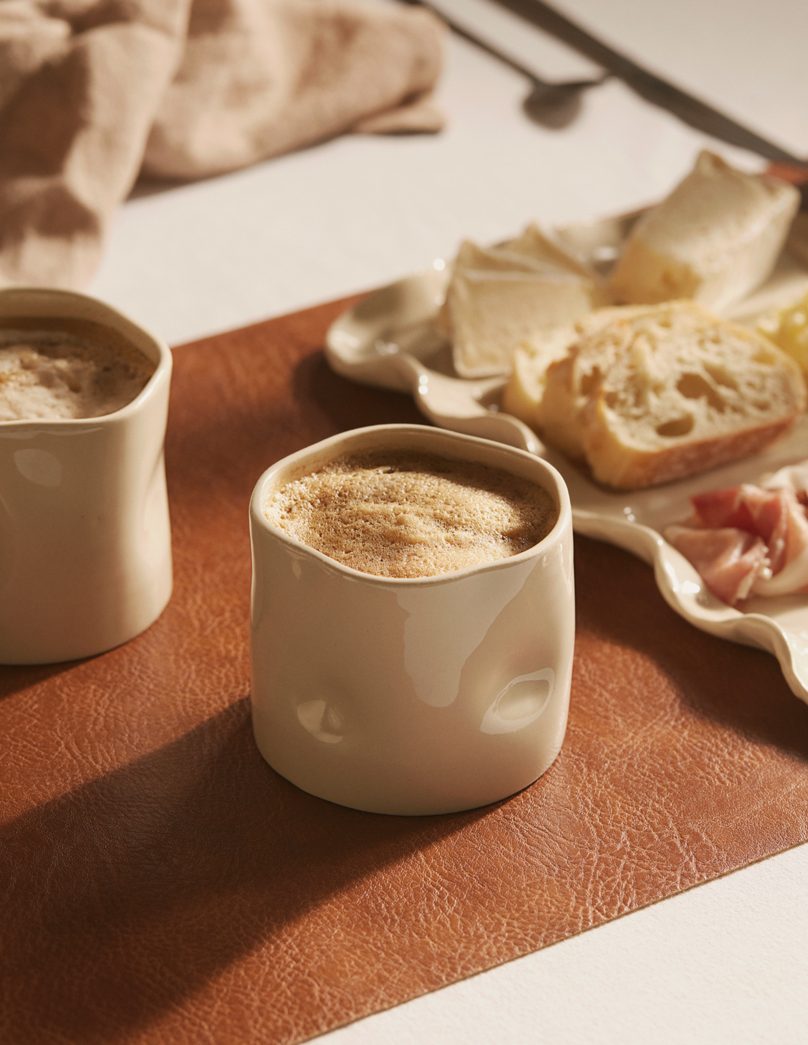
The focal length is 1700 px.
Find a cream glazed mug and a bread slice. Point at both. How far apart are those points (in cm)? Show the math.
Cream glazed mug: pixel (410, 653), depth ≈ 35.9 cm
Bread slice: pixel (668, 395), depth ≈ 50.0 cm
Difference across the image ≈ 10.1 cm
Depth difference = 50.0 − 35.9 = 14.1 cm
Total distance = √(difference across the image² + depth difference²) = √(10.1² + 14.1²) = 17.3 cm
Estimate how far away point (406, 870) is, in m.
0.376
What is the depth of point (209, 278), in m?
0.659
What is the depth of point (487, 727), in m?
0.376
